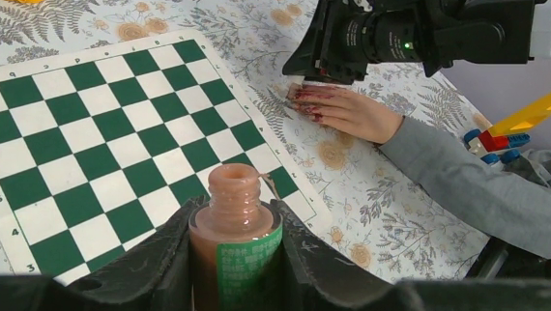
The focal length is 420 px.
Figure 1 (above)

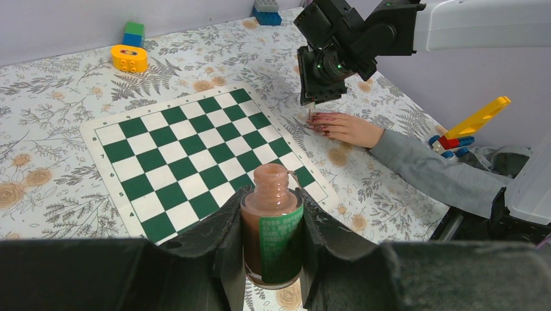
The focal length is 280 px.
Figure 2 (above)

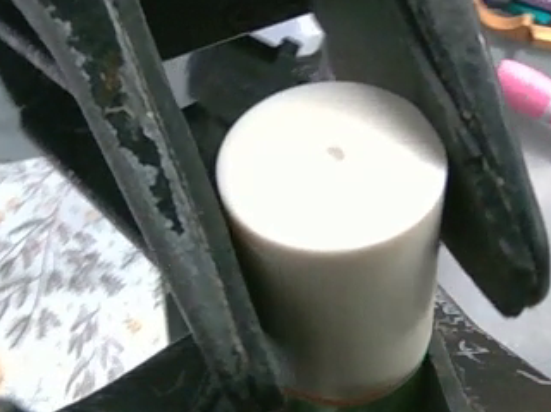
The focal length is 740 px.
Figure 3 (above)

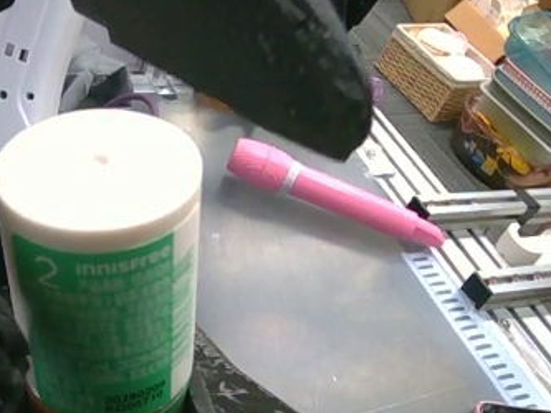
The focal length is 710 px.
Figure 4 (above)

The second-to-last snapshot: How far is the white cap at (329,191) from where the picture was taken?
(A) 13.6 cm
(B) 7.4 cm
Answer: B
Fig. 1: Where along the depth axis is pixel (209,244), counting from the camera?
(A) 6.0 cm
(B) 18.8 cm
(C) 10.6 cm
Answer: C
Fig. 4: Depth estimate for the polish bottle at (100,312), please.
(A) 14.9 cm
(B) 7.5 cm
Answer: B
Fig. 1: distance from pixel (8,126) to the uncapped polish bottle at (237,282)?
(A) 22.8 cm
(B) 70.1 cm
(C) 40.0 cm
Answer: C
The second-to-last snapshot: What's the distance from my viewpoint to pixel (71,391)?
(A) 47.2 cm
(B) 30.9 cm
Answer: A
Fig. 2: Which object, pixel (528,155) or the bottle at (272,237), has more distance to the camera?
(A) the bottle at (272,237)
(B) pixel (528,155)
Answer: B
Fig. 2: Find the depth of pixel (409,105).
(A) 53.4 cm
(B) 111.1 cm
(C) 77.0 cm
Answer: C
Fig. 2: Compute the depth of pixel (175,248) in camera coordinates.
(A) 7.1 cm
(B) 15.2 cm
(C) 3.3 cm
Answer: A
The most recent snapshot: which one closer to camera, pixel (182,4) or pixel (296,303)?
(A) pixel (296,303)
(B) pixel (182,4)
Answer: B
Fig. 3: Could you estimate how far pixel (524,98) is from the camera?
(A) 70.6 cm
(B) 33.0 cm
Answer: A
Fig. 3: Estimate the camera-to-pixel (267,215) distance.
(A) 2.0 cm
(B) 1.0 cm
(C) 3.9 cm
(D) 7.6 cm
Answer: D
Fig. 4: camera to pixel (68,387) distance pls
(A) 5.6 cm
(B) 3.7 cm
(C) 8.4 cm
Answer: C
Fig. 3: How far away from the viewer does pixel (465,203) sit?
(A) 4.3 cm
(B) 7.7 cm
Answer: B
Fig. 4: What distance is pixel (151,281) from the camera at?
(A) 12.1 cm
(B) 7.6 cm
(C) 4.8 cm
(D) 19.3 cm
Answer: B
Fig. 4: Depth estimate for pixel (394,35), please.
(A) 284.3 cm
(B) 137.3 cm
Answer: A
